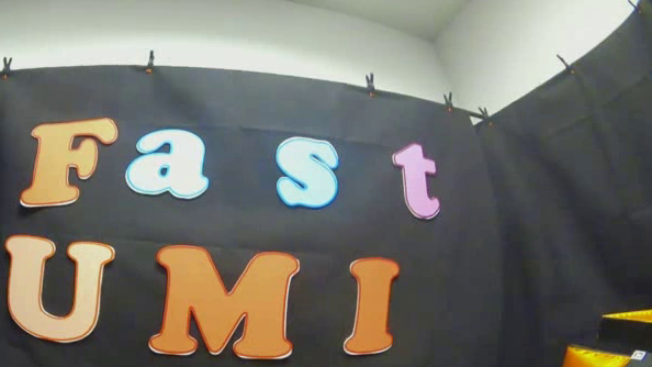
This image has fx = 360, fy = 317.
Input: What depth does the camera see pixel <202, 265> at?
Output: ~0.80 m
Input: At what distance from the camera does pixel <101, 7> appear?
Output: ~1.77 m
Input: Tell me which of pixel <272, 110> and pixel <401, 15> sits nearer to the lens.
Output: Pixel <272, 110>
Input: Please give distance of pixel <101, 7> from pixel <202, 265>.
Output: ~2.21 m
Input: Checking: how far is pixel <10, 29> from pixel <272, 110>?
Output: ~2.05 m
